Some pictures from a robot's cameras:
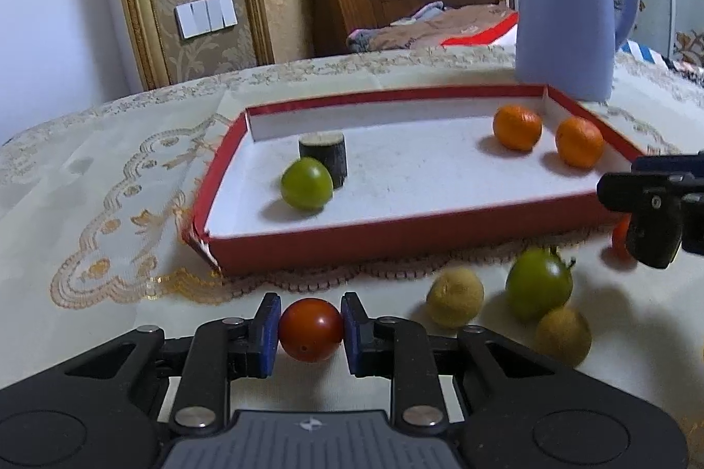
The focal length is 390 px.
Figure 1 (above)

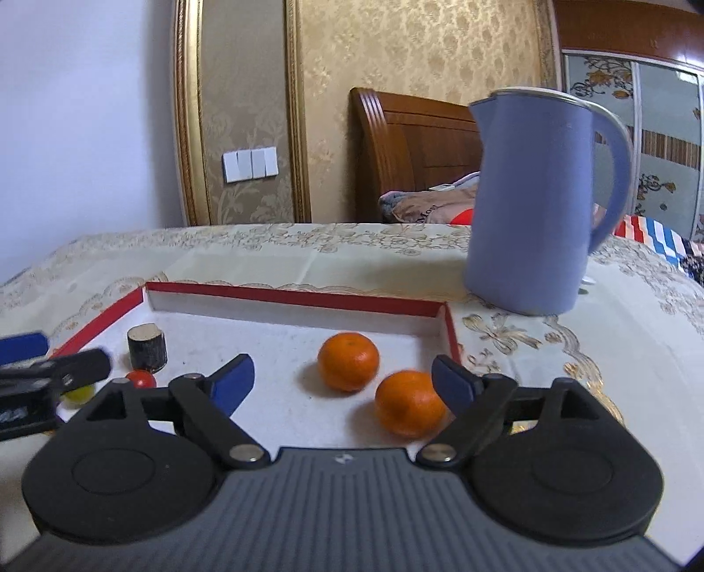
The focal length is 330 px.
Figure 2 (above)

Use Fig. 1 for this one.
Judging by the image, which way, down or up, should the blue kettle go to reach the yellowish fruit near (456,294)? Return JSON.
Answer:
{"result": "down"}
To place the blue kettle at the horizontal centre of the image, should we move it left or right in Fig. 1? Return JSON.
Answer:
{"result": "left"}
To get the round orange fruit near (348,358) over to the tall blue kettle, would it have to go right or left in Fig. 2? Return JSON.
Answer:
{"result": "right"}
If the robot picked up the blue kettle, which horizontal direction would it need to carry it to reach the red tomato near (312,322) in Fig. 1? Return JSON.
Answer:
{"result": "left"}
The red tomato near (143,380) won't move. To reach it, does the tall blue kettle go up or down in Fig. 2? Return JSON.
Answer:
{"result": "down"}
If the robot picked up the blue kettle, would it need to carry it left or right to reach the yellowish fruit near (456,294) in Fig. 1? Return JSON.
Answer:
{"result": "left"}
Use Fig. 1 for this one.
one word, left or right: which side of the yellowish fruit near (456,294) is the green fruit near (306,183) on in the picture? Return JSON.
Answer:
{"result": "left"}
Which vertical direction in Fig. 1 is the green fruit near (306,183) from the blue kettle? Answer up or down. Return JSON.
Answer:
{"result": "down"}
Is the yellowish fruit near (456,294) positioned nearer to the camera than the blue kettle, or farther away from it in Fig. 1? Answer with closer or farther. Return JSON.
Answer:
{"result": "closer"}
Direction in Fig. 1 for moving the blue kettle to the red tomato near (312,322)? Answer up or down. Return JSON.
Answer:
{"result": "down"}
